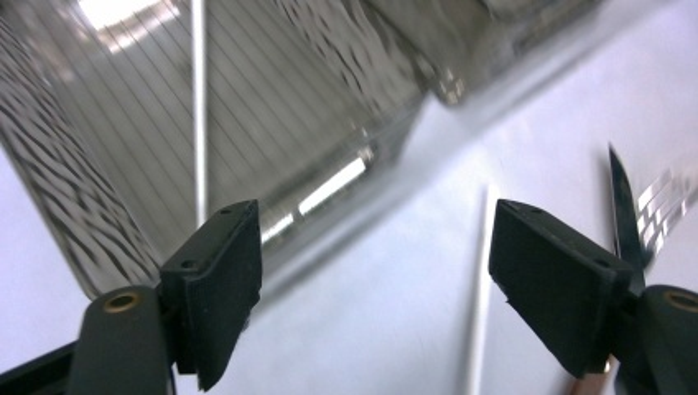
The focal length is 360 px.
Query: What distance separates point column 534, row 265 from the camera? Reply in plain English.
Result: From where the picture was taken, point column 534, row 265 is about 8.3 centimetres away.
Query: Locate a white chopstick and estimate the distance from the camera (cm).
Result: column 198, row 106, 22.1 centimetres
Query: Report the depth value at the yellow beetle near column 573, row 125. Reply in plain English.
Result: This photo doesn't show any yellow beetle.
